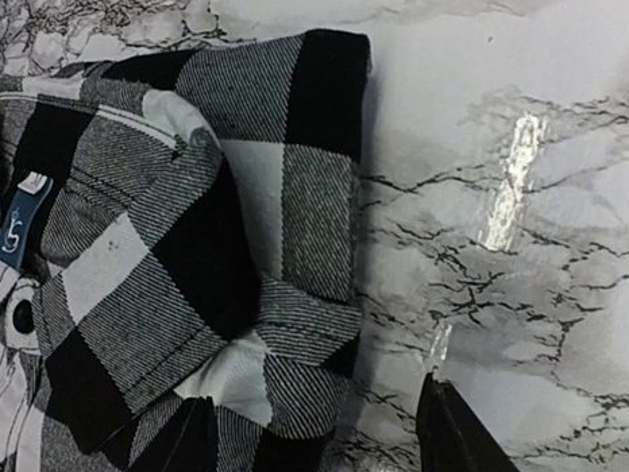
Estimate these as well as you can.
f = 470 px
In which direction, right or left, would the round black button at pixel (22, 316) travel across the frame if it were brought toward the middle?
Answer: Right
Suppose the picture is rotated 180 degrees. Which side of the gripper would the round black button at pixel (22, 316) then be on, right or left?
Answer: Right
